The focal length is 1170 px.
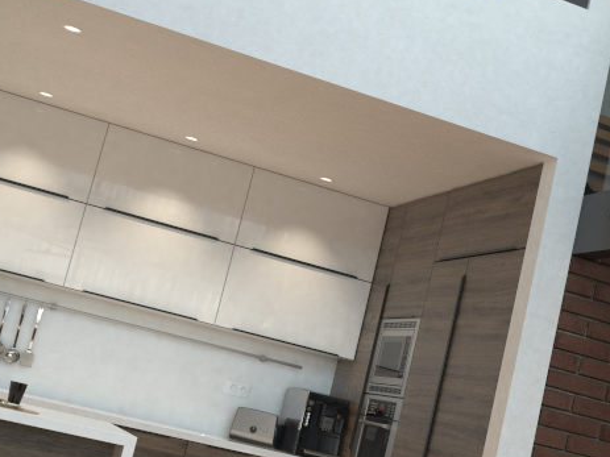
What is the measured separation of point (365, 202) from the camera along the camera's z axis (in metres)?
7.00

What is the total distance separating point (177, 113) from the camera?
5996 millimetres

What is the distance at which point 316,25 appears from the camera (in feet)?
15.7

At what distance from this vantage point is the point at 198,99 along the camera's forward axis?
560 cm

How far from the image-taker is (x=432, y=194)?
640 centimetres

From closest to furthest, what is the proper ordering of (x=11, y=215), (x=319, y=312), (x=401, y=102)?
1. (x=401, y=102)
2. (x=11, y=215)
3. (x=319, y=312)

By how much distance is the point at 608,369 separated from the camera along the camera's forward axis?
16.5 feet

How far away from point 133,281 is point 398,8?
97.1 inches

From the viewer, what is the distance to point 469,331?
214 inches

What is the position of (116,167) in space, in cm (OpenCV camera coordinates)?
(-105, -34, 659)

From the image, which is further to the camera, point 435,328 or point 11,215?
point 11,215

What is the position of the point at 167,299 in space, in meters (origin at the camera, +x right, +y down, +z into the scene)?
(-0.76, 0.40, 6.61)

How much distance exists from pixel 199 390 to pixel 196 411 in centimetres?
12

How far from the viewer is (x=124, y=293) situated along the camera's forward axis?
6548 mm

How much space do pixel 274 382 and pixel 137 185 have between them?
147cm

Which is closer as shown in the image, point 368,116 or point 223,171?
point 368,116

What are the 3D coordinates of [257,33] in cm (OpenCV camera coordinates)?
(-19, -78, 471)

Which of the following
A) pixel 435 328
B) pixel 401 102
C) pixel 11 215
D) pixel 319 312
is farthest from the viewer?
pixel 319 312

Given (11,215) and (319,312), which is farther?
(319,312)

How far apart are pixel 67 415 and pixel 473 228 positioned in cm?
213

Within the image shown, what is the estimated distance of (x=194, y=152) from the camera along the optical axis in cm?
673

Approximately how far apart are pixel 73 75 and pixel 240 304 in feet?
5.61

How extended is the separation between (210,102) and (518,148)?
4.93 feet
